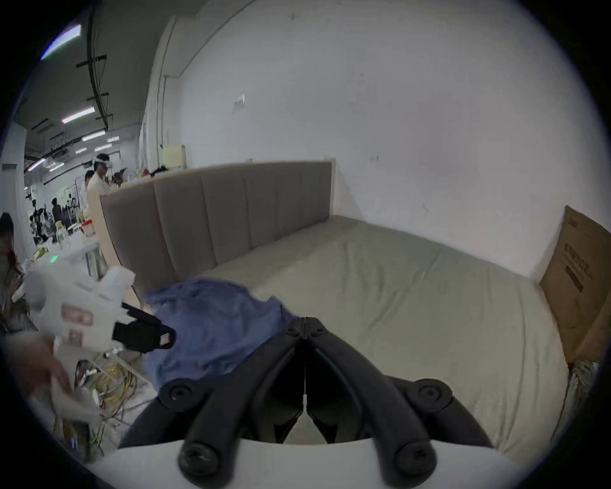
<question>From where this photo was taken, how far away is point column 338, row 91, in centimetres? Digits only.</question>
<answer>85.3</answer>
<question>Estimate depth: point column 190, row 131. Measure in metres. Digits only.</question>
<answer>2.417</answer>
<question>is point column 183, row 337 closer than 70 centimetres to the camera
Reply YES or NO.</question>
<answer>YES</answer>
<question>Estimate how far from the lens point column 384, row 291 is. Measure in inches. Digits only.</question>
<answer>19.8</answer>
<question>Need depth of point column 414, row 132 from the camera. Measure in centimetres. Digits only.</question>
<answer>70.8</answer>
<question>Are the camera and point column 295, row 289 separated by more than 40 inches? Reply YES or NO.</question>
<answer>NO</answer>
